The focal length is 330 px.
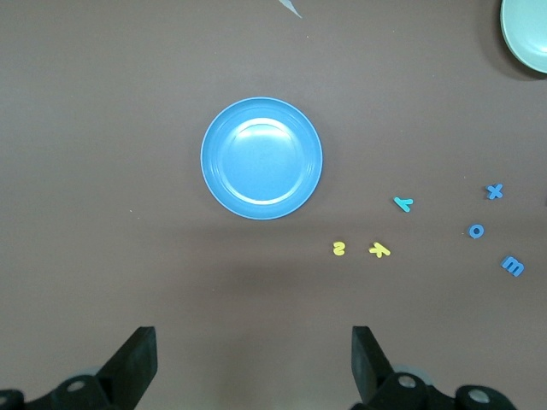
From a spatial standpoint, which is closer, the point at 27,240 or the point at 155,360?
the point at 155,360

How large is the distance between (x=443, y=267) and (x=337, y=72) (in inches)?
15.32

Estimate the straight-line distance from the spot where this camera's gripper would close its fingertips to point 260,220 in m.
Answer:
0.42

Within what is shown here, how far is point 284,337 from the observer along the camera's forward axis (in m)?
0.62

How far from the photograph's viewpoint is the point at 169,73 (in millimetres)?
539

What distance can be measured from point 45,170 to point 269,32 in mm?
447

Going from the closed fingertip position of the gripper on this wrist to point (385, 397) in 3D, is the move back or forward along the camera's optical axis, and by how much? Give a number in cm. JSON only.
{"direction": "back", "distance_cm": 6.7}

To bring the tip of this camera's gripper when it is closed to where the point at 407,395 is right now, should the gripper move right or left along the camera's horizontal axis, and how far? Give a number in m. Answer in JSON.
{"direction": "right", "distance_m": 0.049}

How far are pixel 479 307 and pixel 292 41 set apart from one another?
1.881 ft

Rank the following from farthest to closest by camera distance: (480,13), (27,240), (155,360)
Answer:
(27,240) > (480,13) > (155,360)

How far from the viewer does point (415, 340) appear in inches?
24.32

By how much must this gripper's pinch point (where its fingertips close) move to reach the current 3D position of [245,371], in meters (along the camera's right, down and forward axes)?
(-0.048, 0.250, 0.469)

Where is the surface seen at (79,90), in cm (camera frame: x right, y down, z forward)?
(-32.6, -19.6, 54.5)

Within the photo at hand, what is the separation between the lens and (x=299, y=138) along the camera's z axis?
1.786ft

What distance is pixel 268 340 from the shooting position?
0.62 meters

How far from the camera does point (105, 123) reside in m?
0.55

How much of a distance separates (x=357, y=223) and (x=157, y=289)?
1.251 feet

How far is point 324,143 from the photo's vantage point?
0.56 m

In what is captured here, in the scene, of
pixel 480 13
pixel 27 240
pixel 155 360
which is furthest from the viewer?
pixel 27 240

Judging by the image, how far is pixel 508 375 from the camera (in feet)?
2.06

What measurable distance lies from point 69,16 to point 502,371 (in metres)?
0.99

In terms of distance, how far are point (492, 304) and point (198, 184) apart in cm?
57.6

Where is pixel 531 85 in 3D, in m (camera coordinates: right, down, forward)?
(0.415, -0.200, 0.535)

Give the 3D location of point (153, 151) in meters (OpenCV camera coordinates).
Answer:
(-0.209, -0.097, 0.562)

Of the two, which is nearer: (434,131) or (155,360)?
(155,360)

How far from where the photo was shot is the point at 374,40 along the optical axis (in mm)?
527

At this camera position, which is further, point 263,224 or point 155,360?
point 263,224
